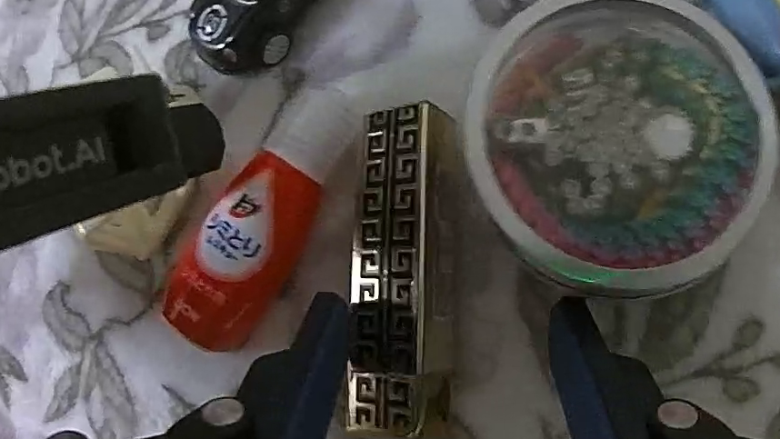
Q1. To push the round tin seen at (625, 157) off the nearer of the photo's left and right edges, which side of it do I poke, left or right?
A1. Left.

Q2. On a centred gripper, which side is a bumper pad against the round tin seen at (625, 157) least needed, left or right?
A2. Left.

